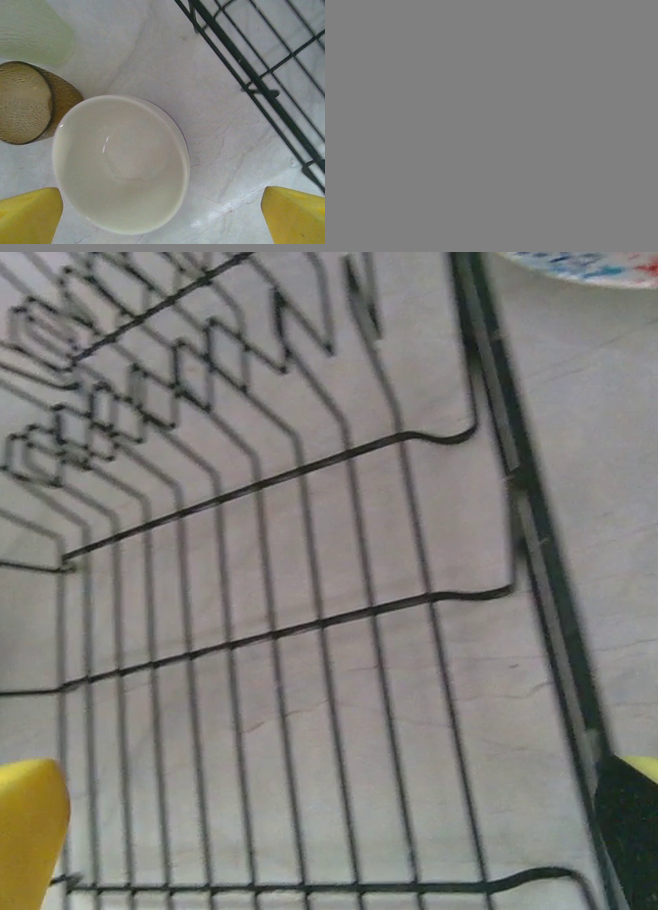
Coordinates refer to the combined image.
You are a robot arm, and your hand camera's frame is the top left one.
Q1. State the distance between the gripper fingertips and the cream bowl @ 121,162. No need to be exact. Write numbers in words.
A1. Sixteen centimetres.

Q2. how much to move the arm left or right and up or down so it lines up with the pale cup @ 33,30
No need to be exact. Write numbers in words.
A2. Left: eleven centimetres / up: seven centimetres.

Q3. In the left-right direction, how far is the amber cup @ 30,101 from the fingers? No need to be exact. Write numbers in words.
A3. Left: fifteen centimetres.

